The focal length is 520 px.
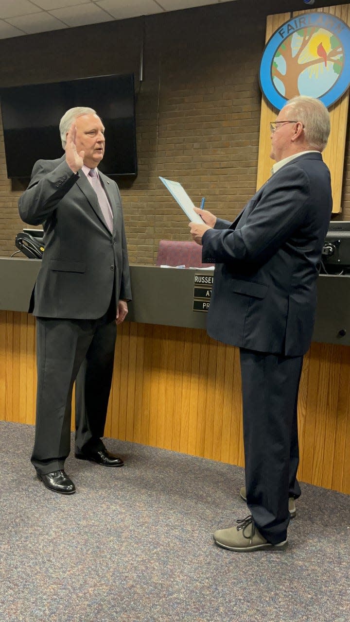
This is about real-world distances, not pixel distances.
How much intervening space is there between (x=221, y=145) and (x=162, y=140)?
654 mm

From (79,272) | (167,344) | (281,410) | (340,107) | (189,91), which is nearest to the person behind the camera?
(281,410)

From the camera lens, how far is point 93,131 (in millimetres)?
2031

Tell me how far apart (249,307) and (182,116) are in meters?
4.14

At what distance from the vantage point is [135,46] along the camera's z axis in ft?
17.6

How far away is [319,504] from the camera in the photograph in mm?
2045

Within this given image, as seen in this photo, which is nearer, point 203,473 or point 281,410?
point 281,410

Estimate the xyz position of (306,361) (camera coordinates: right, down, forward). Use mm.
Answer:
(564, 218, 2219)

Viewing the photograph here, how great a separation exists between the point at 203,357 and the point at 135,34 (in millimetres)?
4274

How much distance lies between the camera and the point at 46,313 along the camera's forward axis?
2.07 metres

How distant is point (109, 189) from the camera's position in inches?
91.0

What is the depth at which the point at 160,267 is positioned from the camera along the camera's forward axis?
232 cm

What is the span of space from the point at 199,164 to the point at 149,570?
171 inches

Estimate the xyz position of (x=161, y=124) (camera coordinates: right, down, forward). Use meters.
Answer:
(-0.14, -1.93, 5.35)

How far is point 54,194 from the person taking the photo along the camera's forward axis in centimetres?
187

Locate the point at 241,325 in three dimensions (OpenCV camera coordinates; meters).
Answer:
(0.21, 0.04, 1.62)

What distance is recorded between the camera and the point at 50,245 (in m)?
2.09

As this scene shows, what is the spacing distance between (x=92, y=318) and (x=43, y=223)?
0.44 m

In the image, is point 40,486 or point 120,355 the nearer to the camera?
point 40,486

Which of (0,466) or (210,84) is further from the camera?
(210,84)

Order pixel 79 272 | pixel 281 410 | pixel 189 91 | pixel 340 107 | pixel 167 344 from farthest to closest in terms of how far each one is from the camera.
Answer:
pixel 189 91
pixel 340 107
pixel 167 344
pixel 79 272
pixel 281 410

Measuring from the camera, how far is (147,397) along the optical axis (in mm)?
2584

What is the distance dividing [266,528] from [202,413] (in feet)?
2.80
